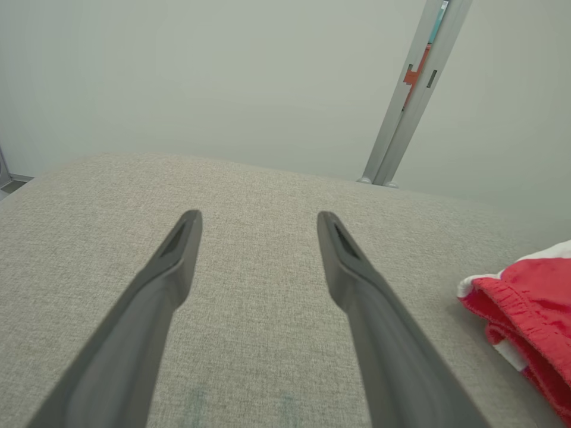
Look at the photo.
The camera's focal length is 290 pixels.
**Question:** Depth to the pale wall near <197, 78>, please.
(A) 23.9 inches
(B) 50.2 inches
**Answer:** (A) 23.9 inches

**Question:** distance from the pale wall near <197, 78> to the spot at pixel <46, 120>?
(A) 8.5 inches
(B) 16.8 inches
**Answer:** (B) 16.8 inches

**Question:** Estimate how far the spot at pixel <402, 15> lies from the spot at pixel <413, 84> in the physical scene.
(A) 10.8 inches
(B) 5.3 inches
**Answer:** (B) 5.3 inches

